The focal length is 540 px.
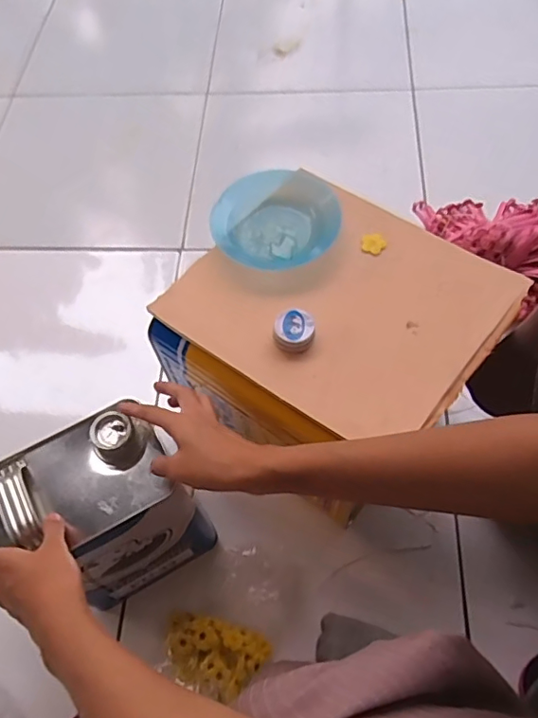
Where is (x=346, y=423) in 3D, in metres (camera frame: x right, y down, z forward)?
(0.066, 0.057, 0.462)

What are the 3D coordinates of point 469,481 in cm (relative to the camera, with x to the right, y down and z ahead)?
(12.5, 7.7, 33.4)

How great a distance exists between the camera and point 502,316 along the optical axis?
496 mm

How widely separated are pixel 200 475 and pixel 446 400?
8.59 inches

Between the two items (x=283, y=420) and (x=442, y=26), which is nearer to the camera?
(x=283, y=420)

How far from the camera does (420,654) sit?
30.7cm

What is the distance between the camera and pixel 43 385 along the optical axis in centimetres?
82.2

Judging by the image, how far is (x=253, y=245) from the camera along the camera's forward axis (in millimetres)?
559

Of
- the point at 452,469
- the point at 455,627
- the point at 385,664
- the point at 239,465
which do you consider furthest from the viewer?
the point at 455,627

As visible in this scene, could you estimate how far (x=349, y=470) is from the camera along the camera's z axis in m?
0.36

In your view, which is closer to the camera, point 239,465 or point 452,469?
point 452,469

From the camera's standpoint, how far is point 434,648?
0.31 m

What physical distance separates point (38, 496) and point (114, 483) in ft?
0.24

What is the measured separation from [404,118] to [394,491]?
3.008ft

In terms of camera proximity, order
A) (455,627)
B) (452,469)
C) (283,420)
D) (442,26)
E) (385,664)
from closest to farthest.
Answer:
(385,664), (452,469), (283,420), (455,627), (442,26)

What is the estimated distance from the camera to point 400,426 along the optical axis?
453 millimetres

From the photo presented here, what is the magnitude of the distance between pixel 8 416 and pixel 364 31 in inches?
42.89

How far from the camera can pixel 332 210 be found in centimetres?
55.4

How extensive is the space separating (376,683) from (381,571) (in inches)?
14.02

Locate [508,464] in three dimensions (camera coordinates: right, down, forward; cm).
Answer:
(14.4, 6.4, 32.5)

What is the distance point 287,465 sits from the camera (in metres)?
0.37

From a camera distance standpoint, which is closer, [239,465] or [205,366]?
[239,465]

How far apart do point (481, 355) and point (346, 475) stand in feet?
0.65
